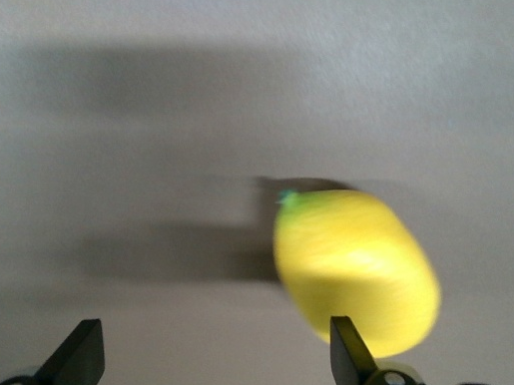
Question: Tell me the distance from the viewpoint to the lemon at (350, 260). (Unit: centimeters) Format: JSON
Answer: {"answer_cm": 14.4}

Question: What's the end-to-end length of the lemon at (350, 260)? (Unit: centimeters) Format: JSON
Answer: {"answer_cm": 7.9}

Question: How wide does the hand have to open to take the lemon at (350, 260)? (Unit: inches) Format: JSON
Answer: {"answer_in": 2.2}

